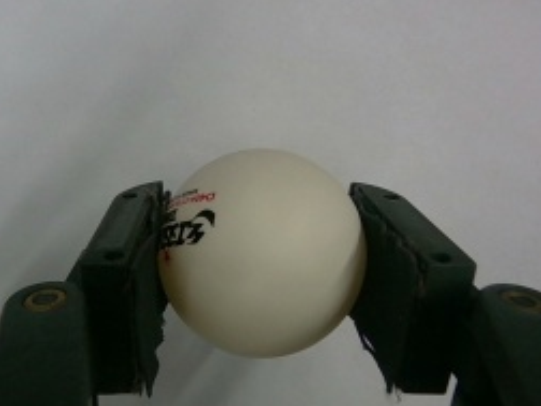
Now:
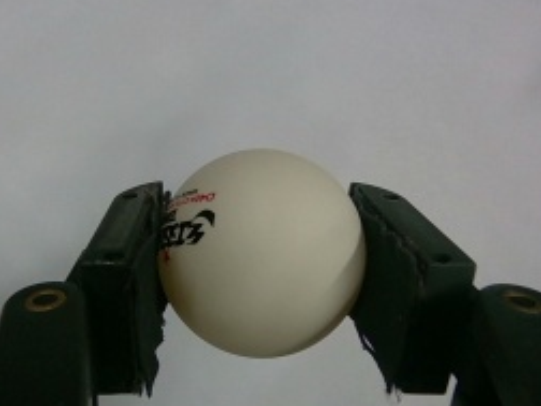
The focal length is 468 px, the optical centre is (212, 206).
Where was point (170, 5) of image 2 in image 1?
out of view
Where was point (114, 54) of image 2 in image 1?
out of view
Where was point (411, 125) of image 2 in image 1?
[303, 38]
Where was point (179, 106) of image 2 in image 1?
out of view
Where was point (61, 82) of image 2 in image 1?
out of view
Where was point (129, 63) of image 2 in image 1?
out of view
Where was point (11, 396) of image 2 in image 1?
on the gripper
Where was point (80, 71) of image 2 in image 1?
out of view
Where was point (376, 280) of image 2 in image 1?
on the gripper
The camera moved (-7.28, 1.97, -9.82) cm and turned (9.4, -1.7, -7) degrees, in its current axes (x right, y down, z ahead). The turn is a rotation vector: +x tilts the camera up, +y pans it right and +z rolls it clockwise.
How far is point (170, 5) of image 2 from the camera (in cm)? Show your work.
In image 1: out of view, so can't triangulate
Depth by eye: about 28.9 cm
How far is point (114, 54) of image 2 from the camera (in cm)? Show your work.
In image 1: out of view, so can't triangulate
Depth by eye: about 27.4 cm
